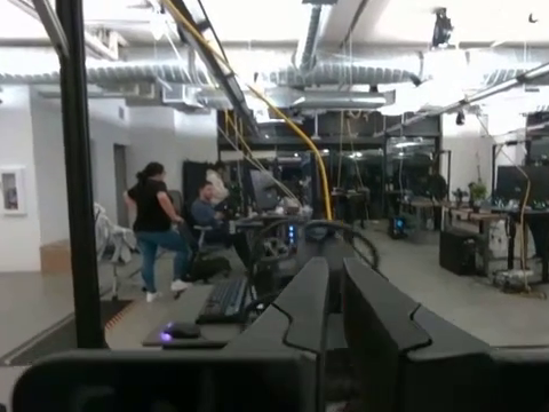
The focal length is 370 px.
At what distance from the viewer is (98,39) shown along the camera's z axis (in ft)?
14.511

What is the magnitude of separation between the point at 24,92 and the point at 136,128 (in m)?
1.437

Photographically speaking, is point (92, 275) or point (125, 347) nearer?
point (92, 275)

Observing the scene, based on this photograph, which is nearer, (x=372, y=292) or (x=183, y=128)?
(x=372, y=292)

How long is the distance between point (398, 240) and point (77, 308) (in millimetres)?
6198

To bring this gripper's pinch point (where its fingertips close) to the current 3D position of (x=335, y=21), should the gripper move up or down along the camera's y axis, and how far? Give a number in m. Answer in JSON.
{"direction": "up", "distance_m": 2.043}

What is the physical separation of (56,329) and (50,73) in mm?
2905

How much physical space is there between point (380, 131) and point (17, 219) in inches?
212.66

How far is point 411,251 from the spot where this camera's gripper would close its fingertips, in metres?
6.436

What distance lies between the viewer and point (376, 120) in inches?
235.44

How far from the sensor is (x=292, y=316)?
0.229 feet

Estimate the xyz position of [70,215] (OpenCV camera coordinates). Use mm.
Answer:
(-379, 18, 724)

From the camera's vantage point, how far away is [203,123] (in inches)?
233.51

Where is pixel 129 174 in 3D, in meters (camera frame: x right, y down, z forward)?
(-2.220, -0.486, 5.943)

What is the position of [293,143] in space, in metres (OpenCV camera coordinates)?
(0.310, -0.977, 5.845)

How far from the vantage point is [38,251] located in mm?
5277

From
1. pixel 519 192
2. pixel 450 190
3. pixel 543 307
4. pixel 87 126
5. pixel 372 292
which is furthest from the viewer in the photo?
pixel 450 190

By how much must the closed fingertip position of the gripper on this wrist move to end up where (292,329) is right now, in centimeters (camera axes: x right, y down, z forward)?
(-1.6, 0.2, -4.3)

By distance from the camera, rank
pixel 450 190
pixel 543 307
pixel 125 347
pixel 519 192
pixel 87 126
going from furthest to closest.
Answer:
pixel 450 190, pixel 519 192, pixel 543 307, pixel 125 347, pixel 87 126

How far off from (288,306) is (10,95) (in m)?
6.318

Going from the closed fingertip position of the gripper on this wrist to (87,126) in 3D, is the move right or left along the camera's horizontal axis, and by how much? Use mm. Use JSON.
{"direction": "left", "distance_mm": 371}

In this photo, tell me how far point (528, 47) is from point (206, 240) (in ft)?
15.228

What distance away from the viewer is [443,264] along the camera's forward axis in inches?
209.01

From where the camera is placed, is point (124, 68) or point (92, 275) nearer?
point (92, 275)

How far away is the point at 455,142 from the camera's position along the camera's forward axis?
5615 mm

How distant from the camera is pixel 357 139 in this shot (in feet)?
19.818

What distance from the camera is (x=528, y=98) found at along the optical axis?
17.013 feet
